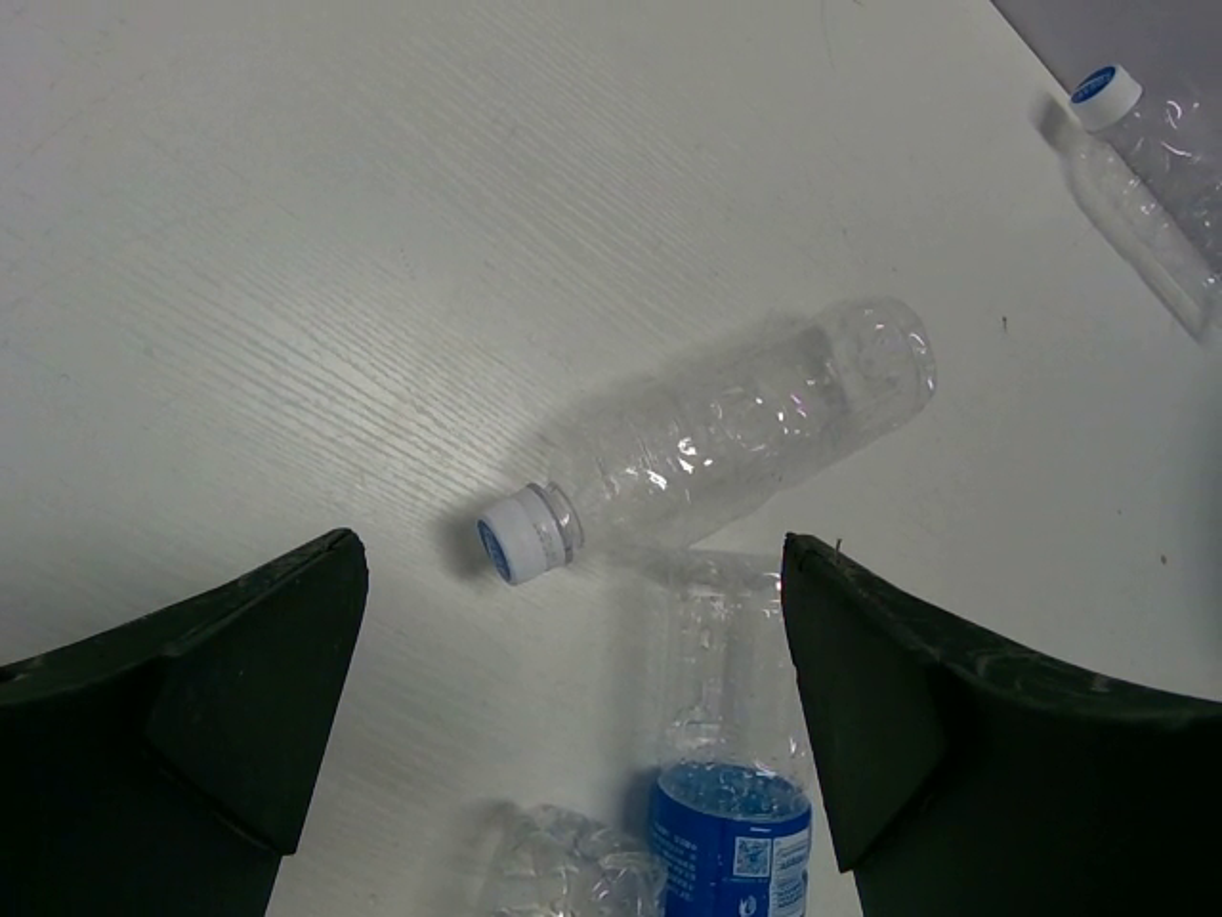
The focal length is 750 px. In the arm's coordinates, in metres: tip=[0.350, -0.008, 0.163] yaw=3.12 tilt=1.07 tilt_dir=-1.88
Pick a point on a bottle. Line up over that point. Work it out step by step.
Bottle: pixel (680, 459)
Going straight down, the gripper lands at: (402, 550)
Error right in the image ≈ 0.086 m
Error up in the image ≈ 0.033 m
Image right, in the arm's axes = (cos(yaw), sin(yaw)) = (cos(3.12), sin(3.12)) = (-1.000, 0.022)
Image up, in the arm's axes = (-sin(yaw), cos(yaw)) = (-0.022, -1.000)
Move = error right * image right + error up * image up = 0.086 * (-1.000, 0.022) + 0.033 * (-0.022, -1.000) = (-0.087, -0.031) m
New position = tip + move = (0.350, -0.008) + (-0.087, -0.031) = (0.263, -0.039) m
Distance to move = sqrt((-0.087)^2 + (-0.031)^2) = 0.092 m
Lined up already (within 0.02 m)? 0.092 >= 0.02, so no
